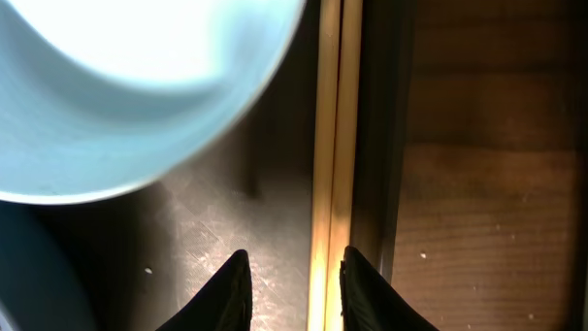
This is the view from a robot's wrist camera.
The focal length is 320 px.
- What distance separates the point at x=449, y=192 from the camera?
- roughly 12.3 cm
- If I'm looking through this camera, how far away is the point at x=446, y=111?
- roughly 11.7 cm
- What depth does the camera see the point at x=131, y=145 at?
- roughly 9.3 cm
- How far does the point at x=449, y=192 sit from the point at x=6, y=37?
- roughly 16.4 cm
